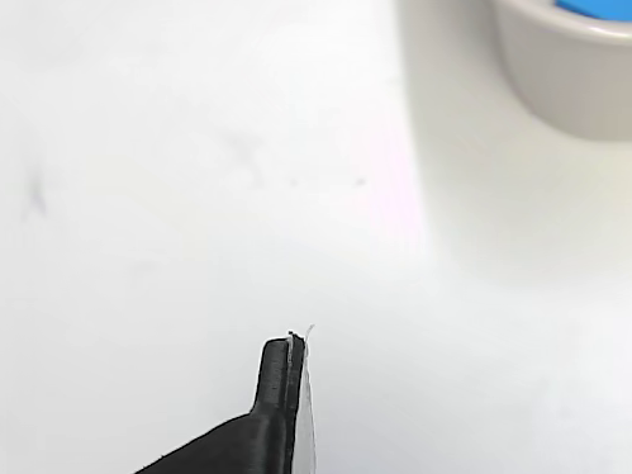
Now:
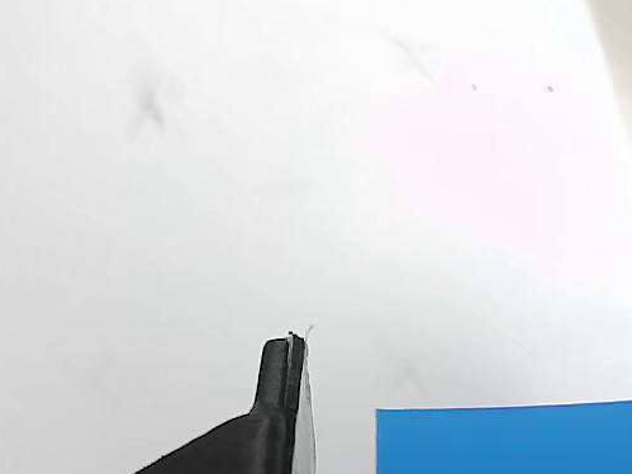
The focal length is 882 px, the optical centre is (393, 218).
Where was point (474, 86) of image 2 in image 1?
[295, 187]
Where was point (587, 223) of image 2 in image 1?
[380, 310]
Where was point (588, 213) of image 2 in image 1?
[382, 301]
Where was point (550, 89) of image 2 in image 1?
[361, 187]
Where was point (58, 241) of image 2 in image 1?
out of view
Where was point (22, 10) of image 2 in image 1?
out of view
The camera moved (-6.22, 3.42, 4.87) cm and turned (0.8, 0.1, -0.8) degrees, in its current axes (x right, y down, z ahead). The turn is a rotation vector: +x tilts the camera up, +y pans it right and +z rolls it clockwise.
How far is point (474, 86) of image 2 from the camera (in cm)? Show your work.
Match in image 1: (295, 187)
Lens distortion: small
With the camera's turn undone = (295, 187) rotated by (-0.8, -0.1, 0.8) degrees = (294, 198)
Shift in x = 294 - 474 = -180 px
Pixels from centre = 294 - 393 = -99 px
Depth = (focal length * move right - pixels from centre * move ahead) / shift = (882 * (-6.22) - (-99) * 4.87) / (-180) = (-5486.04 - (-482.13)) / (-180) = -5003.91 / (-180) = 27.8 cm
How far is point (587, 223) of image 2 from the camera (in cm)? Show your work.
Match in image 1: (380, 310)
Lens distortion: small
With the camera's turn undone = (380, 310) rotated by (-0.8, -0.1, 0.8) degrees = (377, 322)
Shift in x = 377 - 587 = -210 px
Pixels from centre = 377 - 393 = -16 px
Depth = (focal length * move right - pixels from centre * move ahead) / shift = (882 * (-6.22) - (-16) * 4.87) / (-210) = (-5486.04 - (-77.92)) / (-210) = -5408.12 / (-210) = 25.8 cm
